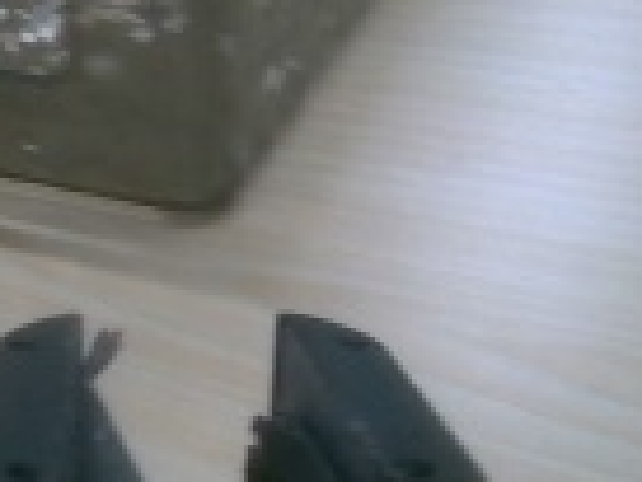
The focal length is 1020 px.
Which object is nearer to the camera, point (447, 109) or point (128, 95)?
point (128, 95)

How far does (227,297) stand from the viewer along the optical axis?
0.23 m

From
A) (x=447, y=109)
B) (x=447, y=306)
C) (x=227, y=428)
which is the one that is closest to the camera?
(x=227, y=428)

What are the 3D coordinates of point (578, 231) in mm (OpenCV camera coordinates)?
(56, -1, 249)

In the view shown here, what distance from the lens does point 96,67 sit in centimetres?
23.9

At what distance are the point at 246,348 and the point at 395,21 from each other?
0.525 feet

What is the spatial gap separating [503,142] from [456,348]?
0.08m

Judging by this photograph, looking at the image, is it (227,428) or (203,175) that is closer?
(227,428)

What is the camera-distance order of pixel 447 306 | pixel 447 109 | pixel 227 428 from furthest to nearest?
pixel 447 109 → pixel 447 306 → pixel 227 428

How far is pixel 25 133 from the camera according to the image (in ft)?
0.84

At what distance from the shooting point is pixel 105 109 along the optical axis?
0.24 metres

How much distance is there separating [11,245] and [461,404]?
11.4 centimetres

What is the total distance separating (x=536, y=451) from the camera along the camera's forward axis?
0.636ft

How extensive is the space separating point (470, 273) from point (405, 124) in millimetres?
66

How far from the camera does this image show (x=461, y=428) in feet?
0.64

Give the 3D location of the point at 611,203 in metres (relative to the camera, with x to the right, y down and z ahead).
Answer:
(0.065, -0.008, 0.259)

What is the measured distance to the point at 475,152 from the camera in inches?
10.87

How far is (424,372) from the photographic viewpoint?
8.19 inches

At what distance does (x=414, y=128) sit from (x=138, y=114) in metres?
0.08

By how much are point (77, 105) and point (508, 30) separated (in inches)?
5.77

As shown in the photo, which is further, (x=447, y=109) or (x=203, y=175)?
(x=447, y=109)

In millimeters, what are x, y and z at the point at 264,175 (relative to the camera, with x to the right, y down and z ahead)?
(-15, -17, 266)

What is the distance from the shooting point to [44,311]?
22.1 cm
